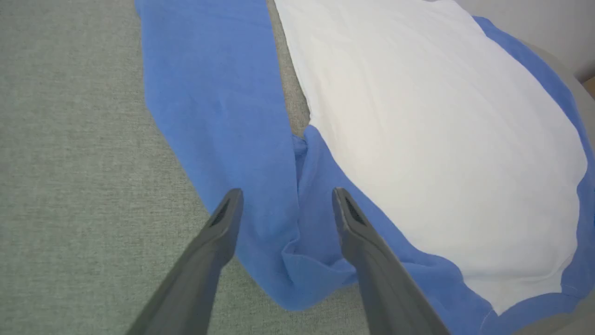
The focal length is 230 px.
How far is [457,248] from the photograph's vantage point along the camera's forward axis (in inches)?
6.58

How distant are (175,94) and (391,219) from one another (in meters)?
0.174

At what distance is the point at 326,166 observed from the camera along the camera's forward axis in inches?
6.35

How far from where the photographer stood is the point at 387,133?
19.1cm

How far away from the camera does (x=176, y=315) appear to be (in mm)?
53

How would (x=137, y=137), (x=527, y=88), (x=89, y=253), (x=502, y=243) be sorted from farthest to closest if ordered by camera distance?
1. (x=527, y=88)
2. (x=502, y=243)
3. (x=137, y=137)
4. (x=89, y=253)

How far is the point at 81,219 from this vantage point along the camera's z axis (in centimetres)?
12.6

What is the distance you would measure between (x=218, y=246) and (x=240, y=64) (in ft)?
0.498

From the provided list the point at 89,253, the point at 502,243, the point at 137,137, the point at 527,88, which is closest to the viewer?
the point at 89,253

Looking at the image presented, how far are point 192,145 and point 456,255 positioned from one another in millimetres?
202

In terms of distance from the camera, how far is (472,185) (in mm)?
191

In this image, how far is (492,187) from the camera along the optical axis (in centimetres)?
19.6

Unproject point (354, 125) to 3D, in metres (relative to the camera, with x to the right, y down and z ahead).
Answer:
(0.049, -0.030, 0.188)

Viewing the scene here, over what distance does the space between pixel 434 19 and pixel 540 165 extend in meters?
0.238

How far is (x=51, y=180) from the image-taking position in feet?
0.429

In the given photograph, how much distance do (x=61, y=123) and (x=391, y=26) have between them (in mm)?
337

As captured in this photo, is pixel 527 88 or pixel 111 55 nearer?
pixel 111 55

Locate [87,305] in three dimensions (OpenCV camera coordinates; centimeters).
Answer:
(-10.6, 7.3, 11.2)

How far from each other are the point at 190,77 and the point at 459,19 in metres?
0.418

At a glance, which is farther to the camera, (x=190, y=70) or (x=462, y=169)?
(x=462, y=169)

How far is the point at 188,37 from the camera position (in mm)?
181

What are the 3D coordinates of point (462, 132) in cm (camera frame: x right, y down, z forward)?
(16.0, -2.8, 21.3)

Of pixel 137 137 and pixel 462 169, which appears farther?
pixel 462 169
